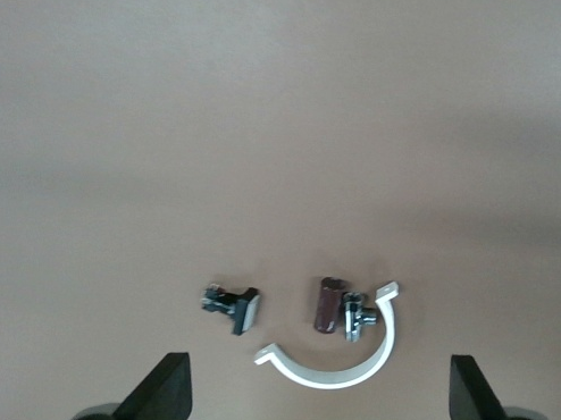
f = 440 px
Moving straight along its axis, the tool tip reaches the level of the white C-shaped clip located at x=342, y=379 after 37 cm.
